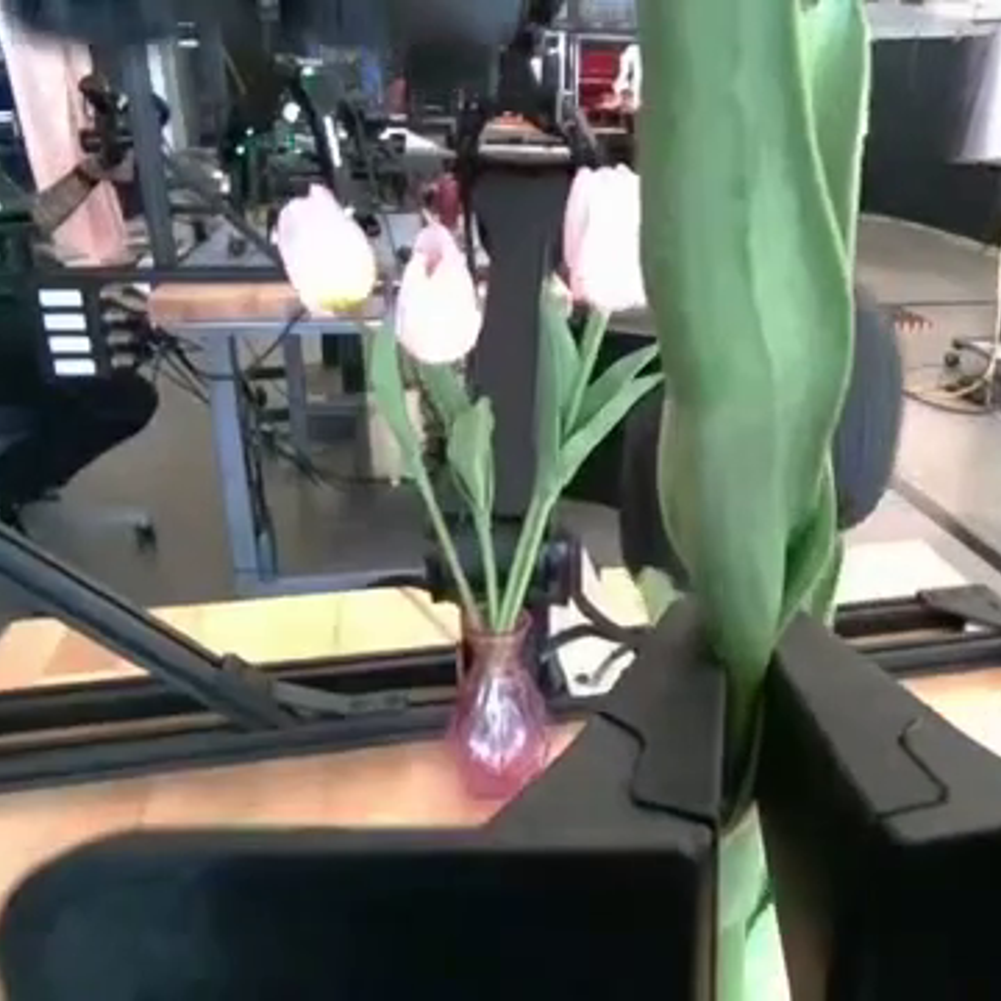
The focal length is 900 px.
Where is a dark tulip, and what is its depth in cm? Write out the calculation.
Pixel: (752, 332)
Opposite edges: (665, 376), (849, 376)
Size in the image = 849 - 665 = 184 px
Real size ≈ 1.8 cm
Depth = focal length · real size / size in the image = 900 · 1.8 / 184 = 8.8 cm
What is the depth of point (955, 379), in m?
4.115
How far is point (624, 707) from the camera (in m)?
0.076
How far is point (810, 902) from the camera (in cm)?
7.6
